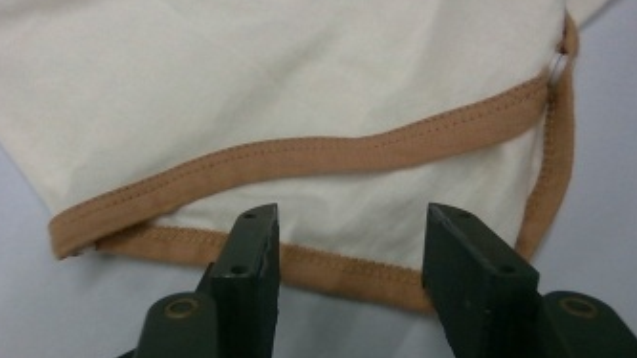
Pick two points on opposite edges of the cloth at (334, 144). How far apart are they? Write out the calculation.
Real size: about 18.1 cm
Endpoints: (2, 144), (571, 144)
Size in the image = 571 - 2 = 569 px
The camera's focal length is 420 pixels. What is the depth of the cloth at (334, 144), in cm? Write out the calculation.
Distance from the camera = focal length * real size / size in the image = 420 * 18.1 / 569 = 13.4 cm
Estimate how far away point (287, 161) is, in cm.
12.7
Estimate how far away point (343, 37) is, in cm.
14.1
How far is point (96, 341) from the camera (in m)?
0.115
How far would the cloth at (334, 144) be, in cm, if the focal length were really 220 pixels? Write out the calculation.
Distance from the camera = focal length * real size / size in the image = 220 * 18.1 / 569 = 7.0 cm
